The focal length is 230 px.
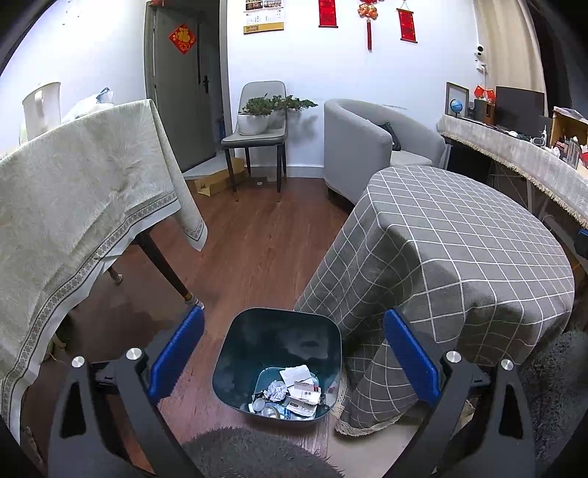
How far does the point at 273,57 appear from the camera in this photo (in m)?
1.278

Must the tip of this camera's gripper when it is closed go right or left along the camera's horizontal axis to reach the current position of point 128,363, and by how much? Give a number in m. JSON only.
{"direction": "left", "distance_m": 0.060}

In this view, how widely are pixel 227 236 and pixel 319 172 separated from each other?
1.013m

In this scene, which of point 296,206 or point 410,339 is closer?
point 410,339

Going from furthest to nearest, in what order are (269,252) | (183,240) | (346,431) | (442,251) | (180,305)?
(183,240) > (269,252) > (180,305) > (346,431) > (442,251)

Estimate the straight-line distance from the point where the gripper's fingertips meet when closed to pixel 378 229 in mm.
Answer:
206

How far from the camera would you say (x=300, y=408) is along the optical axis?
1.548ft

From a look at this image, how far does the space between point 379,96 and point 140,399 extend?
1895 mm

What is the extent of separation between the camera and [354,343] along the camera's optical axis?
464 millimetres

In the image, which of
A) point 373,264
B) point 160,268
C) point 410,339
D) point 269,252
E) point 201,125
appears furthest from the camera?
point 201,125

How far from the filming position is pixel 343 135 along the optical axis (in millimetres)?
1095

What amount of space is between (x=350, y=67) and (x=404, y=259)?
1.684 meters

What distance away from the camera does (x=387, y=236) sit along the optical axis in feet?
0.913

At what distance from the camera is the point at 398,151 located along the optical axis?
1.274m

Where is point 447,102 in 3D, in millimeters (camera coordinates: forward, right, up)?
(1238, 1263, 1148)

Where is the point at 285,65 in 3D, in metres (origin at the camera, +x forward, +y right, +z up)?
(1.309, -0.048, 1.340)

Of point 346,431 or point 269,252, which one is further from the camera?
point 269,252

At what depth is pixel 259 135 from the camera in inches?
53.02

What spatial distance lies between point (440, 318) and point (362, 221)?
191mm

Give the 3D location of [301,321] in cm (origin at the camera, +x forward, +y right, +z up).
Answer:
(45.9, 2.1, -16.6)

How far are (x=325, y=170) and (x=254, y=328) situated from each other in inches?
45.00

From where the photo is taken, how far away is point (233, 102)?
152.9 centimetres

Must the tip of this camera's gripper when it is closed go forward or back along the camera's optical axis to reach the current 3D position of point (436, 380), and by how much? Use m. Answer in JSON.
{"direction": "back", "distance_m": 0.073}

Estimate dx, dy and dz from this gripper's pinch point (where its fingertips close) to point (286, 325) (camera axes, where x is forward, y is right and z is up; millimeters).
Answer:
(344, -11, -145)

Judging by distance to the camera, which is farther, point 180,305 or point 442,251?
point 180,305

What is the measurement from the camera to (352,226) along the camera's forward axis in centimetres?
36.5

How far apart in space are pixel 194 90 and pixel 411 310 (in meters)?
2.805
